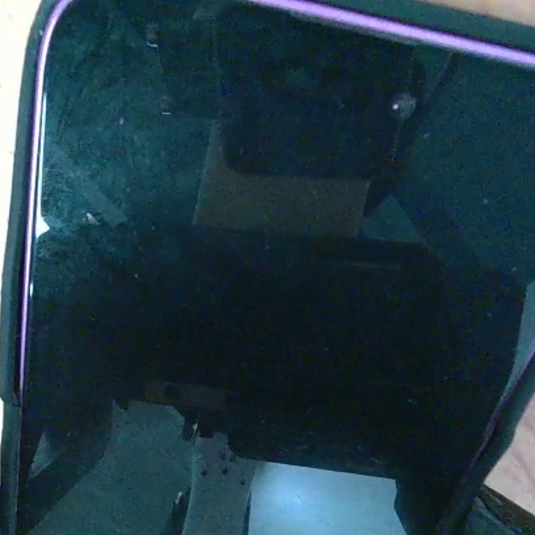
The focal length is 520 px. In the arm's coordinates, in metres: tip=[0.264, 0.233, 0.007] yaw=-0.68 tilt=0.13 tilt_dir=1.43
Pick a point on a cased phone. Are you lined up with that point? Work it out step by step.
Cased phone: at (294, 262)
Where the gripper would land: (221, 487)
Error right in the picture ~ 0.010 m
Error up in the picture ~ 0.047 m
Picture right, in the arm's axes = (cos(yaw), sin(yaw)) = (cos(-0.68), sin(-0.68)) = (0.778, -0.629)
Picture up, in the arm's axes = (-sin(yaw), cos(yaw)) = (0.629, 0.778)
Move = error right * picture right + error up * picture up = 0.010 * (0.778, -0.629) + 0.047 * (0.629, 0.778) = (0.037, 0.030) m
New position = tip + move = (0.264, 0.233) + (0.037, 0.030) = (0.301, 0.263) m
Distance to move = sqrt(0.037**2 + 0.030**2) = 0.048 m
Lined up (within 0.02 m)? 0.048 >= 0.02, so no
